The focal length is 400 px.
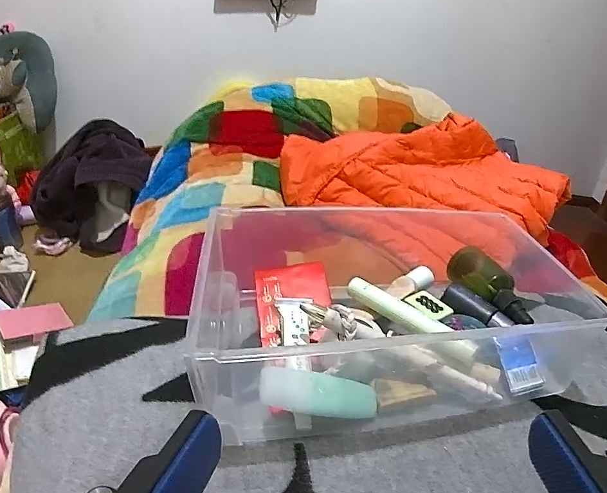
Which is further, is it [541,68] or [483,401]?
[541,68]

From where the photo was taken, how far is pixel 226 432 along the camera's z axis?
192 millimetres

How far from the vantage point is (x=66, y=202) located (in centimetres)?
82.1

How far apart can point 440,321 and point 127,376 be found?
22.8 centimetres

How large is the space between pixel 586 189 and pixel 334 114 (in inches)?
82.44

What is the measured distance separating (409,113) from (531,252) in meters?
0.698

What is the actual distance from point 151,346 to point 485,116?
1967 millimetres

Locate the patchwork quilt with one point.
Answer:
(247,134)

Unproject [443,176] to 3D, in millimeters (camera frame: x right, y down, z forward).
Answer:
(221, -118, 603)

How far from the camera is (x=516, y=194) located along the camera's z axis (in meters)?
0.557

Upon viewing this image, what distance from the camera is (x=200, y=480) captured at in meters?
0.090

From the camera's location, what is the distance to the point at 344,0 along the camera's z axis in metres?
1.444

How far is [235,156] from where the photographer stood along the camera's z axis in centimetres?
77.1

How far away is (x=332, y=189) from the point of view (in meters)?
0.614

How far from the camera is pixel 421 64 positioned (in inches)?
64.05

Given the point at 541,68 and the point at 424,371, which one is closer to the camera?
the point at 424,371

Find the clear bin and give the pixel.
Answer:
[222,288]

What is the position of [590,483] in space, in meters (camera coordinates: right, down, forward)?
(0.060, 0.050, 0.056)

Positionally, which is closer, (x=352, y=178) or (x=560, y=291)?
(x=560, y=291)
